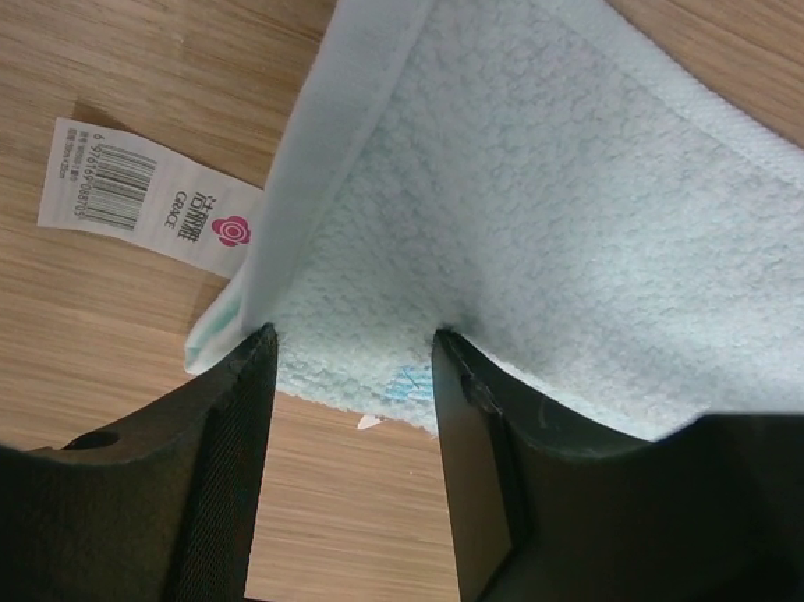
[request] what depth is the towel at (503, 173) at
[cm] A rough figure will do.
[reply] 11 centimeters
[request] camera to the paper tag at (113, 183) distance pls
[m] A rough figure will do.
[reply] 0.12 meters
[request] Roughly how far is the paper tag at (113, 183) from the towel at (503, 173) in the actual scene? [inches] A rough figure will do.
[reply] 3 inches
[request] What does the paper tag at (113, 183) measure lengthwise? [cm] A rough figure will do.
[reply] 4 centimeters
